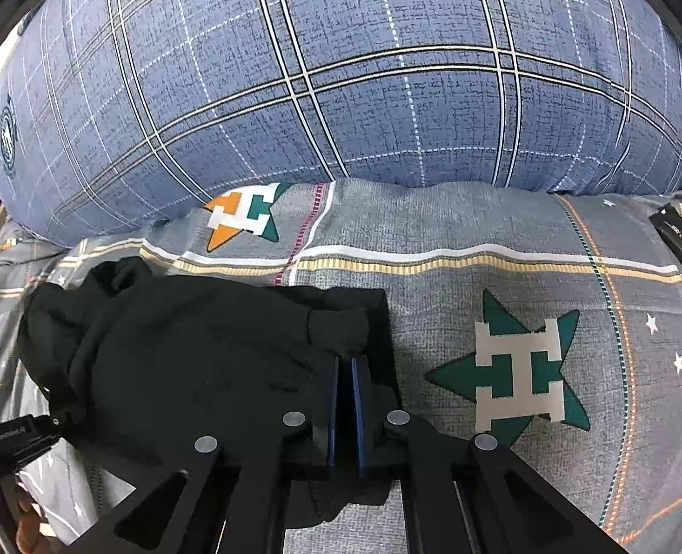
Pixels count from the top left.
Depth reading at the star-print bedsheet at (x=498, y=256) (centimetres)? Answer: 16.5
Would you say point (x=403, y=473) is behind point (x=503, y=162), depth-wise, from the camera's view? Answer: No.
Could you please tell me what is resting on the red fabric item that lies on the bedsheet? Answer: The fabric item lying on the bedsheet is actually black, not red, and only the gripper is seen over it.
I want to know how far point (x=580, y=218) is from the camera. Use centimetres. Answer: 18.0
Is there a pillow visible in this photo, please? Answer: Yes, there is a pillow at the top of the photo.
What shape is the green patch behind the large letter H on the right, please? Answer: A star shape.
